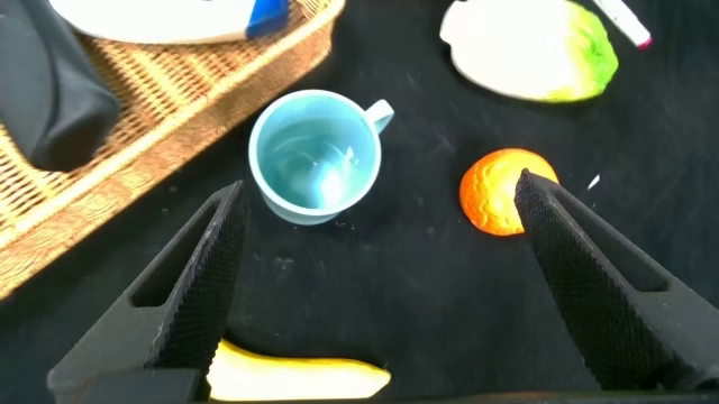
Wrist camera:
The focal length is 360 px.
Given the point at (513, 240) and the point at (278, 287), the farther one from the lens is the point at (513, 240).
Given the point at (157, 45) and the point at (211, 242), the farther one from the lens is the point at (157, 45).
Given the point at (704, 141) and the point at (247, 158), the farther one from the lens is the point at (704, 141).
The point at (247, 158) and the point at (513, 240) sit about 253 mm from each other.
